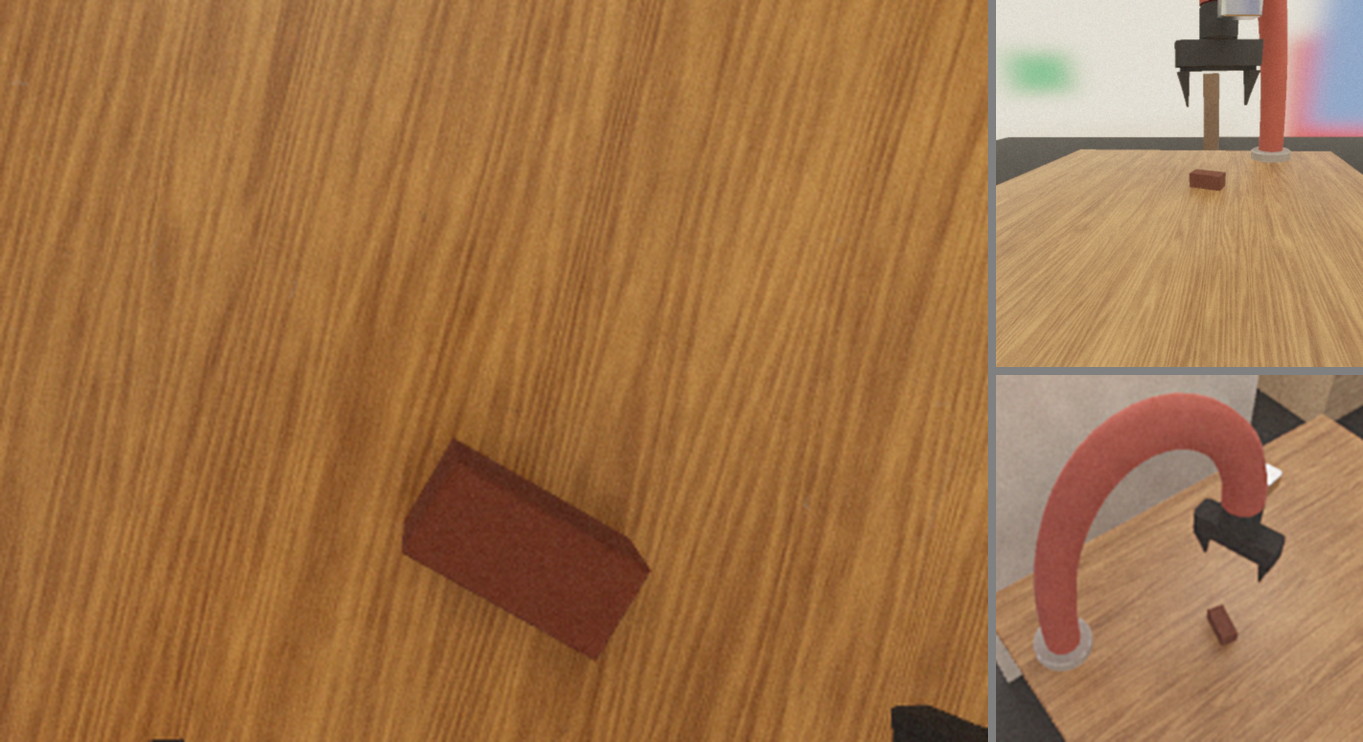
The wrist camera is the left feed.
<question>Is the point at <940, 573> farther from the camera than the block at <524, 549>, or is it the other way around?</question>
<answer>The point at <940, 573></answer>
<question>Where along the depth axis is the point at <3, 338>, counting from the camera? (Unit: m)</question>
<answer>0.235 metres</answer>
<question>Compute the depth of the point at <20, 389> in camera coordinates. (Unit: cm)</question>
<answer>23.8 centimetres</answer>
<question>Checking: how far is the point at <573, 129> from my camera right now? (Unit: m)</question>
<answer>0.239 metres</answer>
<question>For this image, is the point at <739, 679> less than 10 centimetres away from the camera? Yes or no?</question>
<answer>No</answer>
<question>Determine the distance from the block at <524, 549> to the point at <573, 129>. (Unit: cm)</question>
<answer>11.2 centimetres</answer>
